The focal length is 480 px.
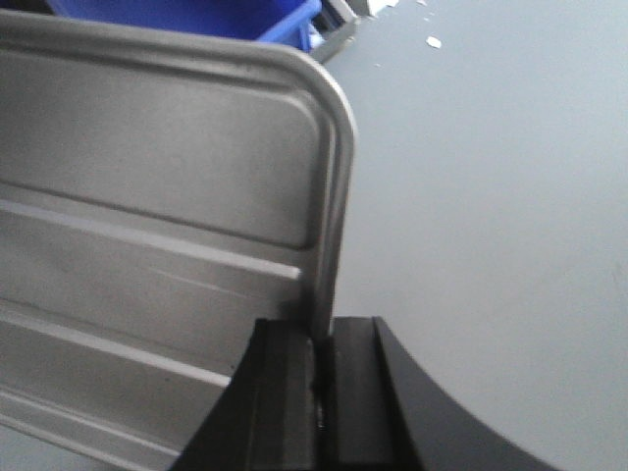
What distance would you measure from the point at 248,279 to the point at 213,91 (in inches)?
1.75

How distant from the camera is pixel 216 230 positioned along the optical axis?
0.115 meters

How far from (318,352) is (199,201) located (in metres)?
0.044

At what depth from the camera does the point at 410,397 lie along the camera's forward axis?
78 millimetres

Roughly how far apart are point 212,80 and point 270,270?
0.144ft

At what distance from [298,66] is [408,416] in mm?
62

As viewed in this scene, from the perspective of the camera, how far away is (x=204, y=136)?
105mm

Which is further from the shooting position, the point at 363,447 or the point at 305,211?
the point at 305,211

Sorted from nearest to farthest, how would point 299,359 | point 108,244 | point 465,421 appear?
point 465,421 → point 299,359 → point 108,244

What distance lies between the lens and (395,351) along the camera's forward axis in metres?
0.095

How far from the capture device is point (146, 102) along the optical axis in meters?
0.107

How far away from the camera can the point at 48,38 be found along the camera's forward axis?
10.5 cm

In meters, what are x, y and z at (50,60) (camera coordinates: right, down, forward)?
(-0.059, -0.036, 0.110)

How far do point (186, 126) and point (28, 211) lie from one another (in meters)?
0.061

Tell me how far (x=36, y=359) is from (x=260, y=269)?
0.104m

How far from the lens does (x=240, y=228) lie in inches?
4.43

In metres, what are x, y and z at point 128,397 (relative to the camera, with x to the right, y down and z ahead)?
(-0.062, 0.060, 0.163)

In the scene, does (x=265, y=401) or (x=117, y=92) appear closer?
(x=265, y=401)

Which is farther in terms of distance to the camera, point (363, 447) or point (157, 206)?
point (157, 206)

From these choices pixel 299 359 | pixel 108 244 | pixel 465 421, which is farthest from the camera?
pixel 108 244

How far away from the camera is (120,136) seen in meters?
0.112

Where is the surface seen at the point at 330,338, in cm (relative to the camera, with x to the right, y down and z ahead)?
(0.4, 2.5, 10.2)

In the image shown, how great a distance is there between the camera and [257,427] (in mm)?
76
